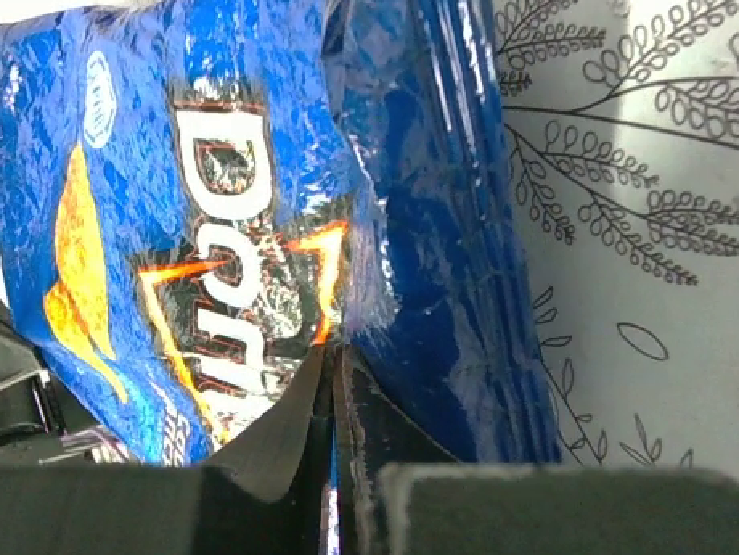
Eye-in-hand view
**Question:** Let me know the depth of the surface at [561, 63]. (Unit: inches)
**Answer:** 3.4 in

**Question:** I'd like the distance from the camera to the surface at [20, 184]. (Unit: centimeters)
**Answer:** 25.8 cm

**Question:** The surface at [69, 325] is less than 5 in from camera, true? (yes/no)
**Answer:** no

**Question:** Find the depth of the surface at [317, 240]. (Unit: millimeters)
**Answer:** 133 mm

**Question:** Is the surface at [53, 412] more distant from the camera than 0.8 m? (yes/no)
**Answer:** no

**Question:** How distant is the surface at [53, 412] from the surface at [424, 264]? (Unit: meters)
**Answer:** 0.542 m

